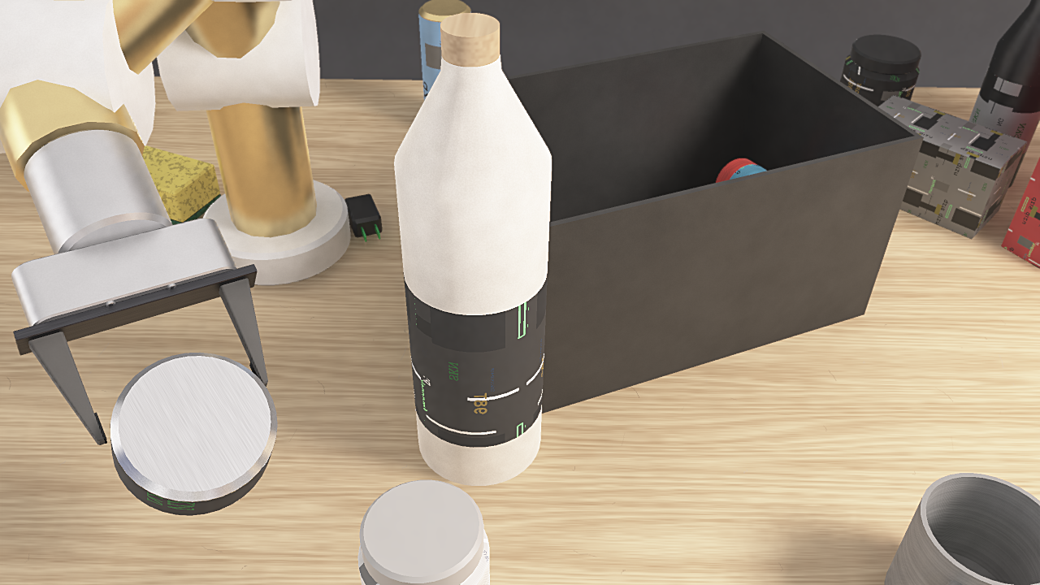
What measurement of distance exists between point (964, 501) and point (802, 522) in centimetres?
10.0

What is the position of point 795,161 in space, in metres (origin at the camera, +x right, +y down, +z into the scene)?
(0.241, -0.115, 0.797)

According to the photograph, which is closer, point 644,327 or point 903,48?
point 644,327

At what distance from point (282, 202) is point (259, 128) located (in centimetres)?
7.2

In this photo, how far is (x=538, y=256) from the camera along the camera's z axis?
523mm

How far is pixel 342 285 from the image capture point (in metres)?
0.788

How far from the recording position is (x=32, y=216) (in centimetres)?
86.2

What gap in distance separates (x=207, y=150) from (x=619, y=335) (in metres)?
0.533

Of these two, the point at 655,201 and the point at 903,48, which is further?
the point at 903,48

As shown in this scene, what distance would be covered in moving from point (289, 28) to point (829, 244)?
1.424 feet

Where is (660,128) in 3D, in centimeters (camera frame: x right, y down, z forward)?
(12.6, -14.7, 81.5)

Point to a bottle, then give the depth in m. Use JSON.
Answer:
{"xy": [475, 262], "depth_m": 0.500}

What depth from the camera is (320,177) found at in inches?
36.26

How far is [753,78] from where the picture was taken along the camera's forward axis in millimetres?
823

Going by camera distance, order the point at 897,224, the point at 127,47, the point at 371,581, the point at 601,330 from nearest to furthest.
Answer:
the point at 371,581, the point at 127,47, the point at 601,330, the point at 897,224

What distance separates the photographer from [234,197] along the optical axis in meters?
0.766

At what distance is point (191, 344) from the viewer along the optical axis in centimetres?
72.8

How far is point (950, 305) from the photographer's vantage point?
2.551 feet

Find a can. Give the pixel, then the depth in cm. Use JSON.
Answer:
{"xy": [192, 433], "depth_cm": 48.4}
